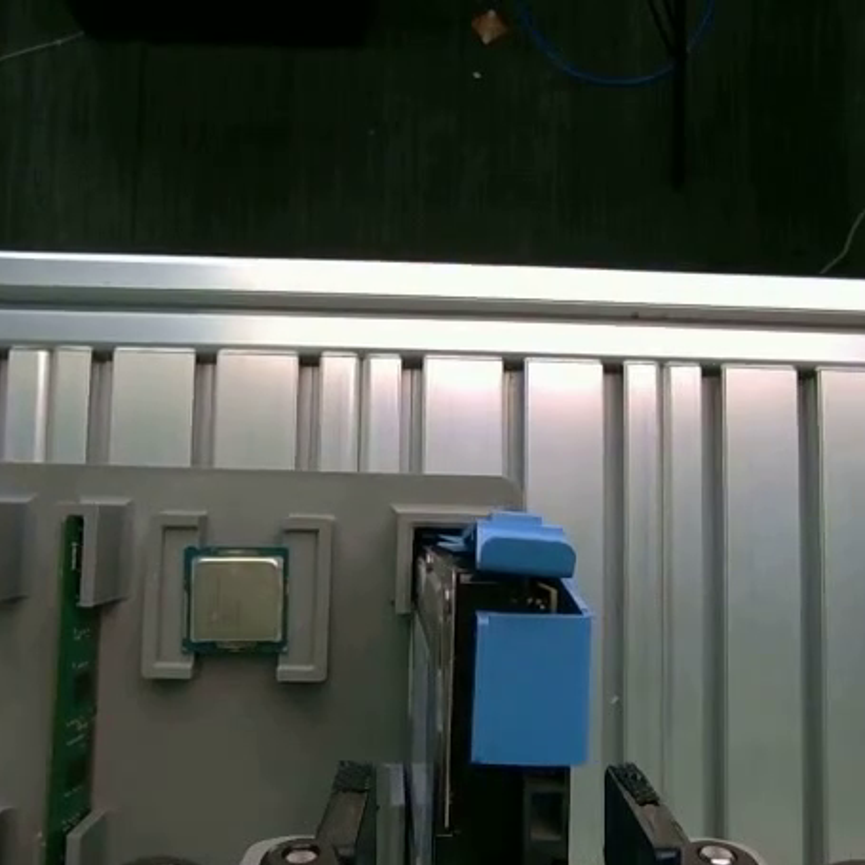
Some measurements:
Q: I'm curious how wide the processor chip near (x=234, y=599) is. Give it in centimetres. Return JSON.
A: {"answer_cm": 3.5}
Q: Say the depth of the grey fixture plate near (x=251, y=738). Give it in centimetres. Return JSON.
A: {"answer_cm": 26.9}
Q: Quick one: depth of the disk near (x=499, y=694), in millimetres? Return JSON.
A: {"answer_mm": 128}
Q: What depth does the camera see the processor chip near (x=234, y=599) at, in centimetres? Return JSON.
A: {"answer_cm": 26.0}
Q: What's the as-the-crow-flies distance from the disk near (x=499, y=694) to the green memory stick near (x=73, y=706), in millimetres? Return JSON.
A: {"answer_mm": 185}
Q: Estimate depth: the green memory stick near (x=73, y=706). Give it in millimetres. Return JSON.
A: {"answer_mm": 250}
